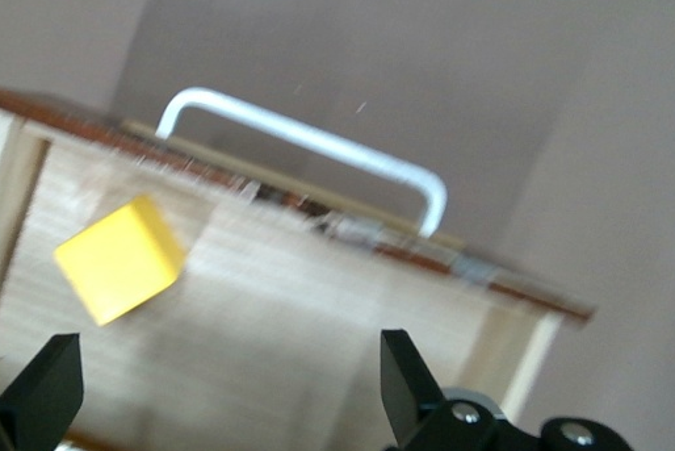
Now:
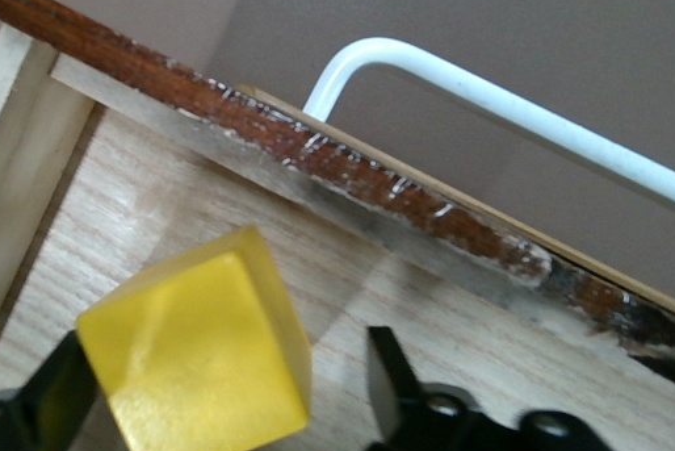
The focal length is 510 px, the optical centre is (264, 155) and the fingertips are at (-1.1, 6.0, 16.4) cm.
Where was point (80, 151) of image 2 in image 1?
[40, 164]
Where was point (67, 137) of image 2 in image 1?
[32, 157]
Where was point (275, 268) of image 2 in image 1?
[158, 216]
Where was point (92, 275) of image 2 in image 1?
[58, 232]
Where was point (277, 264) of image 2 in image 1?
[160, 214]
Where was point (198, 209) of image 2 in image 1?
[115, 188]
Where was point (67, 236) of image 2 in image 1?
[40, 212]
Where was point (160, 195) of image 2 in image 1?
[92, 182]
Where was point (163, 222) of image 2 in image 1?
[96, 197]
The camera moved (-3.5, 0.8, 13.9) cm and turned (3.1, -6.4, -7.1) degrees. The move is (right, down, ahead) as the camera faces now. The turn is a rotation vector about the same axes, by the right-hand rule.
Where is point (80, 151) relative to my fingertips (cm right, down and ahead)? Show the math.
Match in image 1: (40, 164)
Lens distortion: small
Corrected for the turn = (40, 164) rotated by (-3.1, 6.4, 7.1) degrees = (104, 167)
Parallax in x = 104 − 80 = 24 px
Pixels from centre = 104 − 264 = -160 px
Depth = (focal length × move right − pixels from centre × move ahead) / parallax = (510 × (-3.5) − (-160) × 13.9) / 24 = (-1785 − (-2224)) / 24 = 439 / 24 = 18.3 cm
Right of the camera = (x − centre x) × depth / focal length = (80 − 264) × 18.3 / 510 = -6.6 cm
Down from the camera = (y − centre y) × depth / focal length = (151 − 155) × 18.3 / 510 = -0.1 cm
From the fingertips = (right, down, depth) − fingertips = (-6.6, -0.1, 18.3) − (-1.1, 6.0, 16.4) = (-5.5, -6.1, 1.9) cm
Between the fingers? no
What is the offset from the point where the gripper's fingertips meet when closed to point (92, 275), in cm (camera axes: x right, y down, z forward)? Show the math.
Match in image 1: (58, 232)
Lens distortion: small
Corrected for the turn = (58, 232) rotated by (-3.1, 6.4, 7.1) degrees = (111, 235)
Parallax in y = 235 − 275 = -40 px
Pixels from centre = 235 − 155 = 80 px
Depth = (focal length × move down − pixels from centre × move ahead) / parallax = (510 × 0.8 − 80 × 13.9) / (-40) = (408 − 1112) / (-40) = -704 / (-40) = 17.6 cm
Right of the camera = (x − centre x) × depth / focal length = (92 − 264) × 17.6 / 510 = -5.9 cm
Down from the camera = (y − centre y) × depth / focal length = (275 − 155) × 17.6 / 510 = 4.1 cm
From the fingertips = (right, down, depth) − fingertips = (-5.9, 4.1, 17.6) − (-1.1, 6.0, 16.4) = (-4.8, -1.9, 1.2) cm
Between the fingers? maybe
